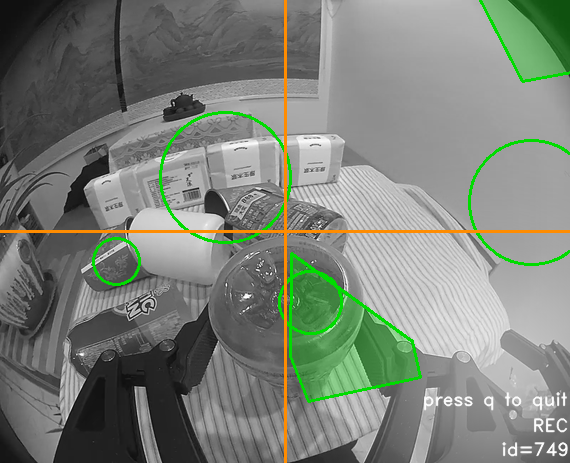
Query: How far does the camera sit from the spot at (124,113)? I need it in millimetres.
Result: 1084 millimetres
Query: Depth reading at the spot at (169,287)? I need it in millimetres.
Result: 146 millimetres
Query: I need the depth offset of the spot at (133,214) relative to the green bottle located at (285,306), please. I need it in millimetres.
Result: 219 millimetres
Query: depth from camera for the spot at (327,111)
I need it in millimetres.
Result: 1605 millimetres
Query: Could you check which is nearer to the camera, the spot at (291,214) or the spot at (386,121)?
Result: the spot at (291,214)
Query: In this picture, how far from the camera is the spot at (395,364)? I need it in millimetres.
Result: 67 millimetres
